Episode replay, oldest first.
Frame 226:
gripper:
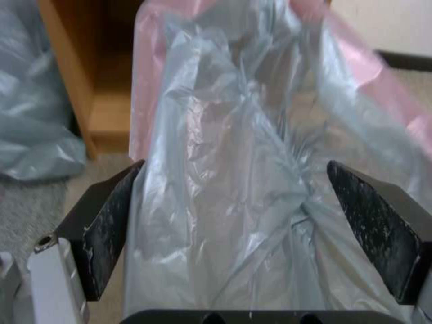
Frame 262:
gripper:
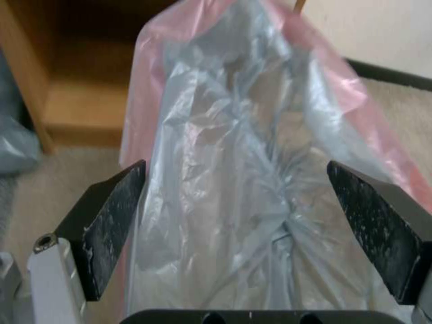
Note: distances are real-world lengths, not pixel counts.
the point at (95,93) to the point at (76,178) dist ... 12.5 centimetres.
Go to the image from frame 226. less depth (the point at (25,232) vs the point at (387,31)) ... The point at (25,232).
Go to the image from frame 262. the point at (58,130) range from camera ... 38.7 centimetres.
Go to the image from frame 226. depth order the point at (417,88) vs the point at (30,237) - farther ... The point at (417,88).
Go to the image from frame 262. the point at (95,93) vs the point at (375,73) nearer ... The point at (95,93).
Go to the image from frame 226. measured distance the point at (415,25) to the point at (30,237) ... 124.7 centimetres.
